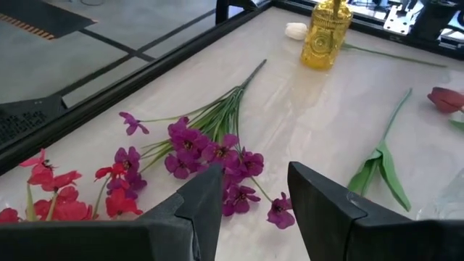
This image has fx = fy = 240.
Sideways move to line up with the purple spray at pixel <210, 151>, please. -> Maybe 3.3 cm left.
Tell me the horizontal and vertical moves to align the end effector with the loose red-pink stem at pixel <54, 196>. -> Approximately 16.1 cm left and 6.1 cm down.
Looking down the gripper's axis, how far ahead of the tips is the loose red-pink stem at pixel <54, 196>? -> Around 6.8 cm to go.
Along the approach axis only, how far from the fingertips to the purple spray at pixel <210, 151>? -> 10.5 cm ahead.
